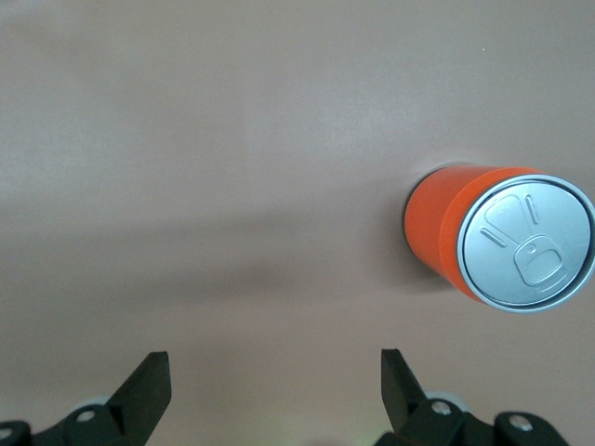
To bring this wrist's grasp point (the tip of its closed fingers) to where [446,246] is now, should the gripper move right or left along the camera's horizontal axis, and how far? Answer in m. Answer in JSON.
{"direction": "right", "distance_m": 0.190}

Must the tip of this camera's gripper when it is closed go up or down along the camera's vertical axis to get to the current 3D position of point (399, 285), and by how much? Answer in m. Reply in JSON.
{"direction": "down", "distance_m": 0.049}

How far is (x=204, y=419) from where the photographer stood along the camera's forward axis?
2.293 feet

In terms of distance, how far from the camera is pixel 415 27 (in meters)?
0.557

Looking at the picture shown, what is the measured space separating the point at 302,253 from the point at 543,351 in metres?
0.477

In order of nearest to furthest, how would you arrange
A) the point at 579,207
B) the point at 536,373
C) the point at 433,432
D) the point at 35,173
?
the point at 433,432 < the point at 579,207 < the point at 35,173 < the point at 536,373

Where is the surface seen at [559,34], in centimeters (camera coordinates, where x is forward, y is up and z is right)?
(55.2, 29.4, 40.1)

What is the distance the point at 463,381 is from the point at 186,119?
26.90 inches

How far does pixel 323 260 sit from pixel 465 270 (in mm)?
262

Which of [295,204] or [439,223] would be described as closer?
[439,223]

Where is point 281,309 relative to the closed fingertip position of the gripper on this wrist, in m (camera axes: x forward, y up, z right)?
(0.487, -0.095, -0.023)

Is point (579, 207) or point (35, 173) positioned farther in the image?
point (35, 173)

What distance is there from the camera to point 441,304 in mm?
640

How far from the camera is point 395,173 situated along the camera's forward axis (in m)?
0.600

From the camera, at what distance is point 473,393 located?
0.670 meters

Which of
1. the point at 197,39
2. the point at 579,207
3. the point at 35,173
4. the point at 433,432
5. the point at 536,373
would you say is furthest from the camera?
the point at 536,373

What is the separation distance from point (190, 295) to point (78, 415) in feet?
1.848

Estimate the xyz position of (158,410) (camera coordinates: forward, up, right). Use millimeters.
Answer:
(157, -82, -62)

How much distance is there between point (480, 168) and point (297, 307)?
14.67 inches

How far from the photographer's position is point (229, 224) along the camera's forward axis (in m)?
0.624

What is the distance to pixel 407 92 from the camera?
0.575 metres

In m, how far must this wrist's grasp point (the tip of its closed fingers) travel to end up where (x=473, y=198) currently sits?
0.341

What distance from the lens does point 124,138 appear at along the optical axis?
60.2 centimetres

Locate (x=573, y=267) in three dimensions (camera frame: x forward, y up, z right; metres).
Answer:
(0.417, -0.050, 0.320)

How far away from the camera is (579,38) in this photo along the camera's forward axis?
21.76 inches

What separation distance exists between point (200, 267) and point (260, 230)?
128mm
